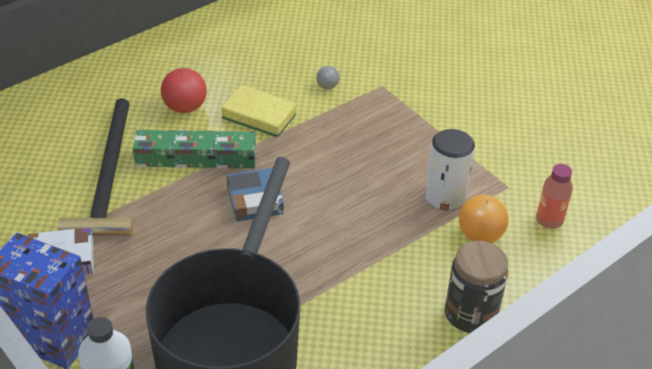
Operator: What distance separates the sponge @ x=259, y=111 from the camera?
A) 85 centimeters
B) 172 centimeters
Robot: B)
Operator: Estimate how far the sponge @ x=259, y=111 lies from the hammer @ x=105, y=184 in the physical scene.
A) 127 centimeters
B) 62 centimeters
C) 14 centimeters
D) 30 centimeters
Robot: D)
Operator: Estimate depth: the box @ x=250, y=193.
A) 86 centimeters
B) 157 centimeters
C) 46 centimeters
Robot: B)
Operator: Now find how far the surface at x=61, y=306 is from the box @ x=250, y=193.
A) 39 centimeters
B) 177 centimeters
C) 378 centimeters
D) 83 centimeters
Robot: A)
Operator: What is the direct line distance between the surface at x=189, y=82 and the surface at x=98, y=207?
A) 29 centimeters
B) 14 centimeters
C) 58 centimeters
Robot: A)
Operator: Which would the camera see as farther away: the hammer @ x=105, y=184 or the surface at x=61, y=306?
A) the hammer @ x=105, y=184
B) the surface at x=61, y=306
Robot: A)
